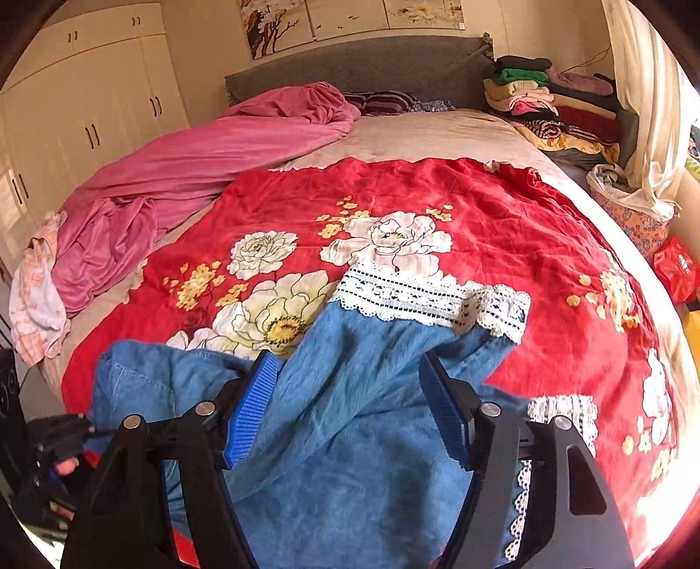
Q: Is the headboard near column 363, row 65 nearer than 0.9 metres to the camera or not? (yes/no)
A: no
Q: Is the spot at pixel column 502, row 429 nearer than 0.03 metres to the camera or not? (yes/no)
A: no
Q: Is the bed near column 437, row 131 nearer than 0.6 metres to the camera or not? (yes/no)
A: no
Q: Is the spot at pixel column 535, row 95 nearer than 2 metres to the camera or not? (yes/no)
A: yes
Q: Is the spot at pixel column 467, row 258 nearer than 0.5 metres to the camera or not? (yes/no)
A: yes
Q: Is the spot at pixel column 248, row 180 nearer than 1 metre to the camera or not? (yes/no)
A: yes
